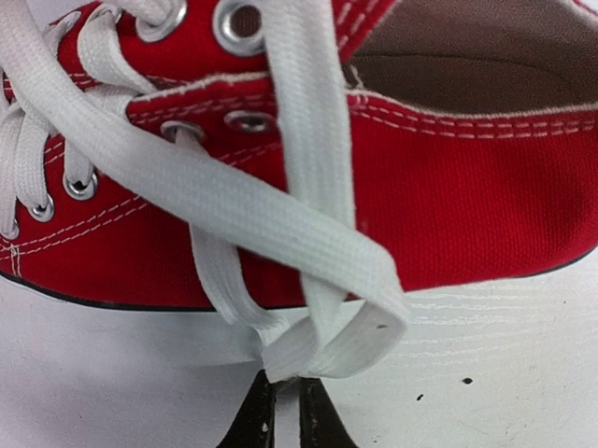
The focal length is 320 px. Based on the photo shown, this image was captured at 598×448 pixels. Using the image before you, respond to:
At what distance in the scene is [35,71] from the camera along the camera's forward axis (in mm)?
45

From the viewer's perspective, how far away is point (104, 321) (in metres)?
0.103

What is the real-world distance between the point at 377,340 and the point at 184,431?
0.090 meters

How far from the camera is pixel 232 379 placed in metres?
0.098

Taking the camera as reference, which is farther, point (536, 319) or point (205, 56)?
point (536, 319)

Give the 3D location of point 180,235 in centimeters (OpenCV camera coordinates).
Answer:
(-2.5, 0.4, 6.8)

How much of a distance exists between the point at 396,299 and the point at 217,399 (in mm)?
80

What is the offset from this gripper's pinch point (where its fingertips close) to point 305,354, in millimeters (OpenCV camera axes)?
(3, -21, -26)

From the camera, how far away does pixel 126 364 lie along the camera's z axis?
0.102 meters

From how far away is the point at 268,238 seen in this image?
0.050 meters

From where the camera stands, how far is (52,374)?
106mm

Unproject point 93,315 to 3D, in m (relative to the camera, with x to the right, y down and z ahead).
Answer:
(-0.076, 0.037, 0.103)

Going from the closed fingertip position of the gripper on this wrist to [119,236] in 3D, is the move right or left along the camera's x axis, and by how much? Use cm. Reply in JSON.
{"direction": "left", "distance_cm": 4.3}

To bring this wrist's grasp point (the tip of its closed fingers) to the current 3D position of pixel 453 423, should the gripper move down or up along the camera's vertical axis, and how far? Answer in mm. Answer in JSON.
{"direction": "down", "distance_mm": 24}

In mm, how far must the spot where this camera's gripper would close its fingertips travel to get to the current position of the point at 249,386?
16

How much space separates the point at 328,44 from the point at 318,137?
13 millimetres

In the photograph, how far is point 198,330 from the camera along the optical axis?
0.099m

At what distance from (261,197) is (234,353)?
7.0 centimetres

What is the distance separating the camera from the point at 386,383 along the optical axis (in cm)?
9.3

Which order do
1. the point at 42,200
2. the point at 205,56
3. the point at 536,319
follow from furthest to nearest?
the point at 536,319, the point at 42,200, the point at 205,56

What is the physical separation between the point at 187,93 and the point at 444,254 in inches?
2.10

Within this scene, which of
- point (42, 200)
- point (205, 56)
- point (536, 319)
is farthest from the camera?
point (536, 319)

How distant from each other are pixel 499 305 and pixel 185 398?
0.380ft

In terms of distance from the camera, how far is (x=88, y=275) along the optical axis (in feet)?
0.237

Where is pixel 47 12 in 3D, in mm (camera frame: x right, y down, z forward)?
(-128, -108, 108)

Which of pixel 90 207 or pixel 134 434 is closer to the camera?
pixel 90 207
